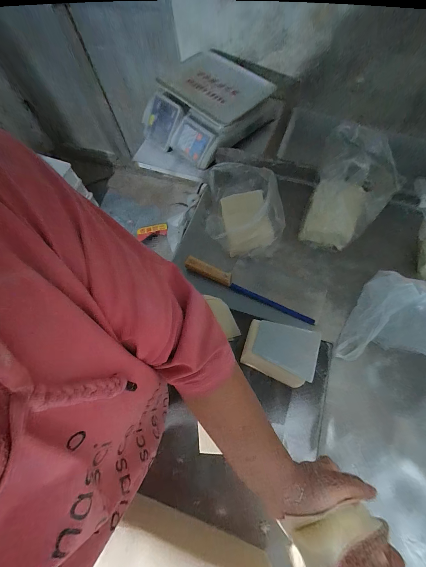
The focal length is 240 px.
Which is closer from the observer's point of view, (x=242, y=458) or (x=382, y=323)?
(x=242, y=458)

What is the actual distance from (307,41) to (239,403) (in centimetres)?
101.3

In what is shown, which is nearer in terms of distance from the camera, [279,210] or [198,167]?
[279,210]

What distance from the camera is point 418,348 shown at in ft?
1.531

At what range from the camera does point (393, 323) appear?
491 millimetres

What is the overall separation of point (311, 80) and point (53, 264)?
3.386ft

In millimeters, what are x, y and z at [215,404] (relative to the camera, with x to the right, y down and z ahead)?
(3, 139, 272)

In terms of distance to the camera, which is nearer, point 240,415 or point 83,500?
point 83,500

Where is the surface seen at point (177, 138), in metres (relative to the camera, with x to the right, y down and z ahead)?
(-0.107, -0.438, 0.718)

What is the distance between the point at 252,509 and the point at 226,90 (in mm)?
1027

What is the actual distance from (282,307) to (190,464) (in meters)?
0.347

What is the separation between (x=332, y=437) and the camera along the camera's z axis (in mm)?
429

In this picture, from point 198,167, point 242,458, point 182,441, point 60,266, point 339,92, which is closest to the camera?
point 60,266

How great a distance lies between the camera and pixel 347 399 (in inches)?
17.98

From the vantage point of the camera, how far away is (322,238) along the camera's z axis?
565 mm

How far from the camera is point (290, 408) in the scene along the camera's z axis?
17.33 inches

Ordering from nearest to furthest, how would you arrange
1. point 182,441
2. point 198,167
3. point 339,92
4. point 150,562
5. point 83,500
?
point 83,500, point 150,562, point 182,441, point 198,167, point 339,92

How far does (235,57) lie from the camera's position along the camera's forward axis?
87.5 cm

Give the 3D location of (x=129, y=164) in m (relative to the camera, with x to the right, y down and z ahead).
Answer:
(-0.552, -0.791, 1.581)

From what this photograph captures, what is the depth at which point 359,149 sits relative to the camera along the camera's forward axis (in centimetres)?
47.3

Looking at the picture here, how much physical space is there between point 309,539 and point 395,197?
674mm

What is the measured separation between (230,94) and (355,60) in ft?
1.312

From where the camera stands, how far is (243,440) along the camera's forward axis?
10.52 inches
